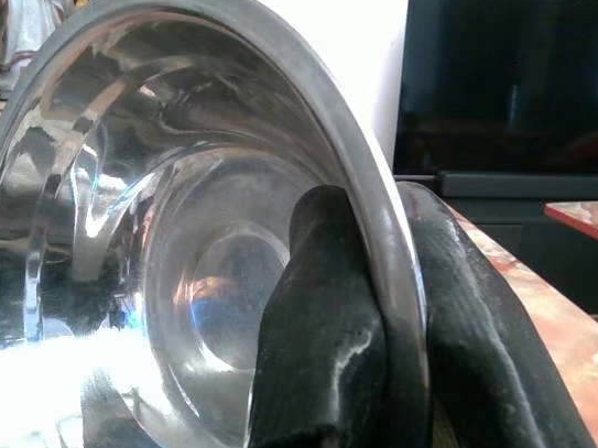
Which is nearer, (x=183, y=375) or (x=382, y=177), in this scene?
(x=382, y=177)

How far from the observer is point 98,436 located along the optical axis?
0.142 meters

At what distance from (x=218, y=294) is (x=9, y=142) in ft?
0.245

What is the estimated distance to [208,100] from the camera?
120 millimetres

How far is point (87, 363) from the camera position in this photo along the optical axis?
0.490 ft

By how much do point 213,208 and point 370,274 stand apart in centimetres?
8.8

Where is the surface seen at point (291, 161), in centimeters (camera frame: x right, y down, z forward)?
(-0.2, -1.7, 11.7)

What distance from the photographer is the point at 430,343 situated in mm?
58

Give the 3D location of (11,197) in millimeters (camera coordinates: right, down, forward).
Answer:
(-88, -8, 135)

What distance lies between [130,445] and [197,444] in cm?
2.2

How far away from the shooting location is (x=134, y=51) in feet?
0.348

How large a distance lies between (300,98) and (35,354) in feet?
0.437

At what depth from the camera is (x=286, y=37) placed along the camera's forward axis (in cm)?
6.6

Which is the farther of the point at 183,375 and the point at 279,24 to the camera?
the point at 183,375

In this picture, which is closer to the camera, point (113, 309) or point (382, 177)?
point (382, 177)

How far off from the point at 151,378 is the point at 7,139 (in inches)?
3.39

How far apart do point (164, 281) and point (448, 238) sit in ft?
0.359

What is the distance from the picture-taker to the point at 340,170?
63 mm

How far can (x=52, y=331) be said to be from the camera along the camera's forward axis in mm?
149

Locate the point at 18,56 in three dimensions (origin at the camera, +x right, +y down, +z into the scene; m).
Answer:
(-0.769, -0.458, 1.189)

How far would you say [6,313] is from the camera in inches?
5.62
